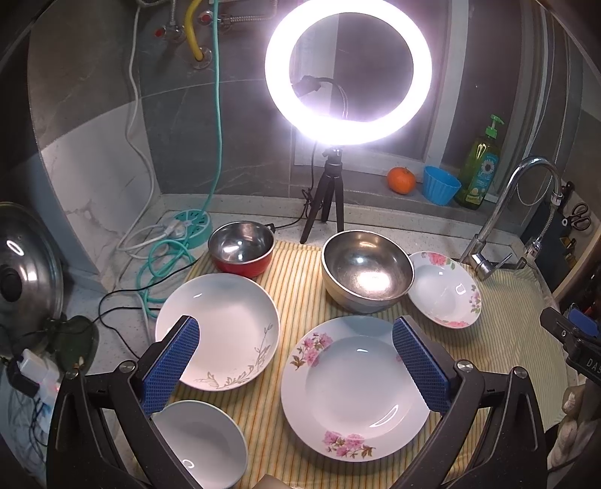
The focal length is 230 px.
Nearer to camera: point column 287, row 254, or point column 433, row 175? Point column 287, row 254.
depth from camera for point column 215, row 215 0.562 m.
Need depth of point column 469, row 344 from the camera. 0.294 m.
